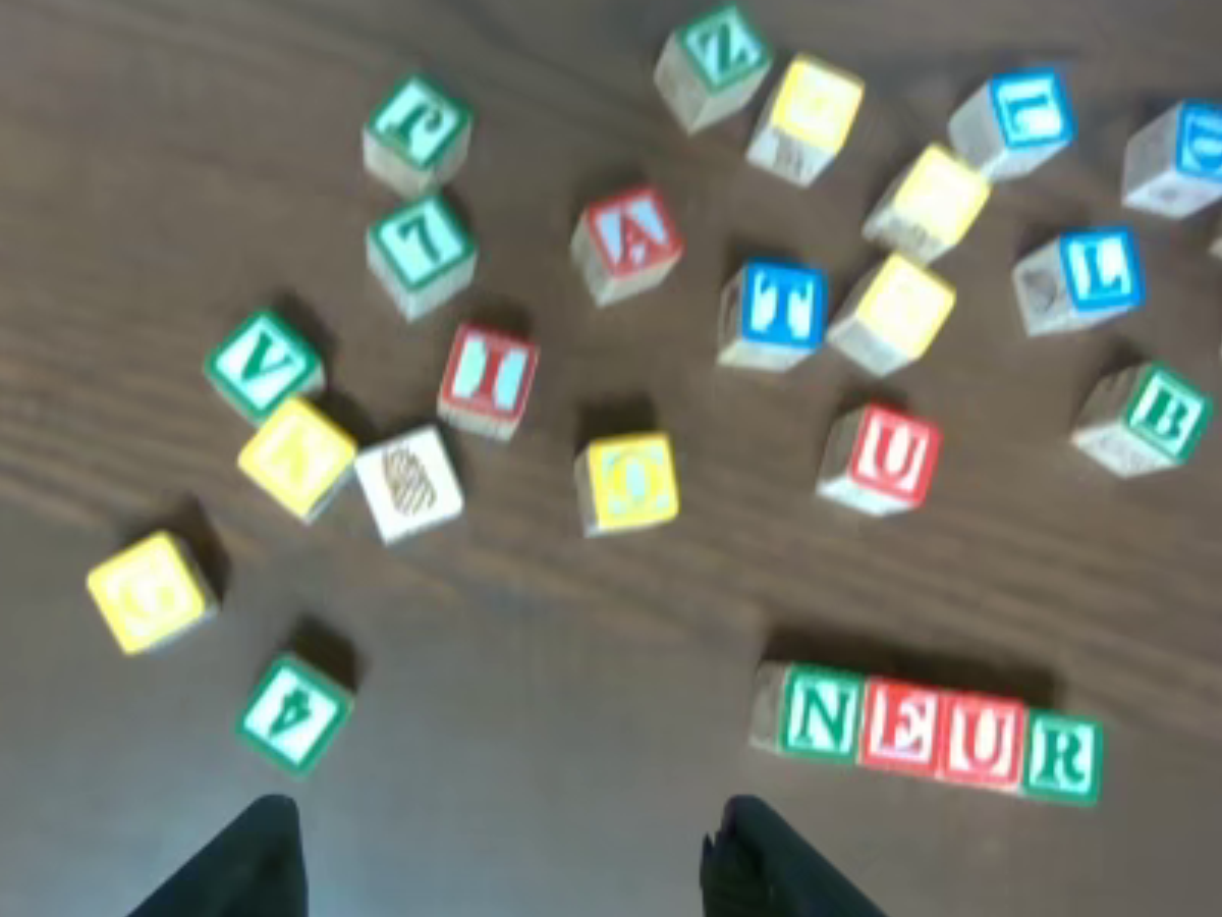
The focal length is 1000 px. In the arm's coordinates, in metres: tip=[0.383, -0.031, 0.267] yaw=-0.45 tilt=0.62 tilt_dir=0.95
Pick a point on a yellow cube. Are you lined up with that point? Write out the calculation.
Yellow cube: pixel (297, 456)
Spot straight below the gripper: (406, 711)
Error right in the image ≈ -0.040 m
Error up in the image ≈ 0.087 m
Image right, in the arm's axes = (cos(yaw), sin(yaw)) = (cos(-0.45), sin(-0.45)) = (0.900, -0.435)
Image up, in the arm's axes = (-sin(yaw), cos(yaw)) = (0.435, 0.900)
Move = error right × image right + error up × image up = -0.040 × (0.900, -0.435) + 0.087 × (0.435, 0.900) = (0.002, 0.096) m
New position = tip + move = (0.383, -0.031) + (0.002, 0.096) = (0.385, 0.065) m
Distance to move = √(0.002² + 0.096²) = 0.096 m
Lined up (within 0.02 m)? 0.096 ≥ 0.02, so no
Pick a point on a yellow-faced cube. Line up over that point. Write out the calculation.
Yellow-faced cube: pixel (624, 469)
Spot straight below the gripper: (406, 711)
Error right in the image ≈ 0.074 m
Error up in the image ≈ 0.086 m
Image right, in the arm's axes = (cos(yaw), sin(yaw)) = (cos(-0.45), sin(-0.45)) = (0.900, -0.435)
Image up, in the arm's axes = (-sin(yaw), cos(yaw)) = (0.435, 0.900)
Move = error right × image right + error up × image up = 0.074 × (0.900, -0.435) + 0.086 × (0.435, 0.900) = (0.104, 0.045) m
New position = tip + move = (0.383, -0.031) + (0.104, 0.045) = (0.487, 0.014) m
Distance to move = √(0.104² + 0.045²) = 0.113 m
Lined up before moving (within 0.02 m)? 0.113 ≥ 0.02, so no
